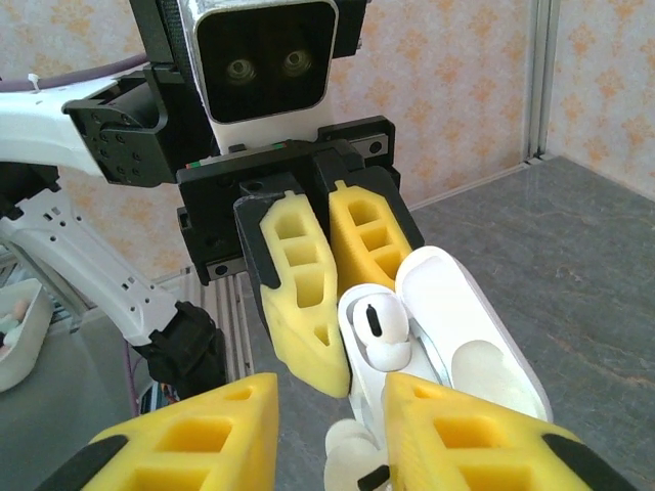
How wide should I open the fingers to get around the earbud at <381, 322>? (Unit: millimetres) Return JSON.
Answer:
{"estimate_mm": 14}
What is the true length of the earbud at <381, 322>, not its size in pixels? (Unit: millimetres) Return JSON.
Answer:
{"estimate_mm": 21}
Tell me the distance from the viewpoint to the earbud at <381, 322>. (Unit: millimetres) Return JSON.
Answer:
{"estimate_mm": 108}
